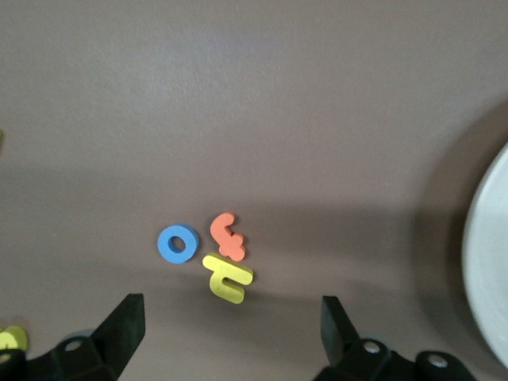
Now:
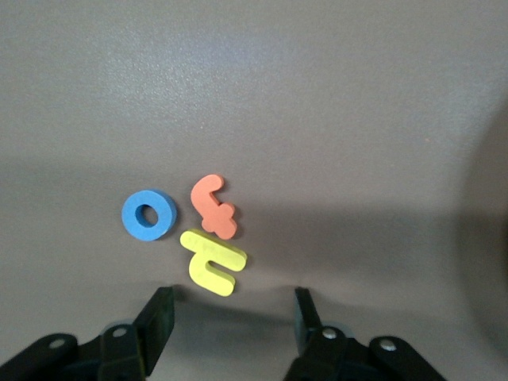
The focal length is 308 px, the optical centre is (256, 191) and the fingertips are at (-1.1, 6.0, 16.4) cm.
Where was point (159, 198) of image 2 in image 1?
[185, 231]
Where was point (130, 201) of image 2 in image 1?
[163, 234]
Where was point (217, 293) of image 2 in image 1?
[231, 301]
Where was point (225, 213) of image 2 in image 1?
[237, 242]
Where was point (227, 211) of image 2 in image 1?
[238, 240]
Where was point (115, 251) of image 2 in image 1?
[151, 271]
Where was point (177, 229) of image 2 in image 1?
[199, 253]
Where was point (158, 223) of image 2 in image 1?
[185, 250]
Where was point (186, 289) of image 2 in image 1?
[207, 298]
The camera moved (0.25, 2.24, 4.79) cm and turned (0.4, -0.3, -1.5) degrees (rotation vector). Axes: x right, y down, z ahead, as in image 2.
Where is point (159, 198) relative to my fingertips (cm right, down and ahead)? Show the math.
Same point in image 1: (185, 231)
Lens distortion: small
With the camera's turn undone = (185, 231) rotated by (-0.4, 0.3, 1.5) degrees = (186, 231)
Disparity in y = 231 − 198 = 33 px
Pixels from centre = 231 − 191 = 40 px
Depth = (focal length × move down − pixels from centre × move ahead) / disparity = (308 × 2.24 − 40 × 4.79) / 33 = (689.92 − 191.6) / 33 = 498.32 / 33 = 15.1 cm
Right of the camera = (x − centre x) × depth / focal length = (159 − 256) × 15.1 / 308 = -4.8 cm
Down from the camera = (y − centre y) × depth / focal length = (198 − 191) × 15.1 / 308 = 0.3 cm
From the fingertips = (right, down, depth) − fingertips = (-4.8, 0.3, 15.1) − (-1.1, 6.0, 16.4) = (-3.7, -5.7, -1.3) cm
Between the fingers? no
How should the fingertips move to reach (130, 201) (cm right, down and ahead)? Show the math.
Same point in image 1: (163, 234)
Lens distortion: small
With the camera's turn undone = (163, 234) rotated by (-0.4, 0.3, 1.5) degrees = (164, 234)
Disparity in x = 164 − 130 = 34 px
Pixels from centre = 164 − 256 = -92 px
Depth = (focal length × move right − pixels from centre × move ahead) / disparity = (308 × 0.25 − (-92) × 4.79) / 34 = (77 − (-440.68)) / 34 = 517.68 / 34 = 15.2 cm
Right of the camera = (x − centre x) × depth / focal length = (130 − 256) × 15.2 / 308 = -6.2 cm
Down from the camera = (y − centre y) × depth / focal length = (201 − 191) × 15.2 / 308 = 0.5 cm
From the fingertips = (right, down, depth) − fingertips = (-6.2, 0.5, 15.2) − (-1.1, 6.0, 16.4) = (-5.1, -5.5, -1.2) cm
Between the fingers? no
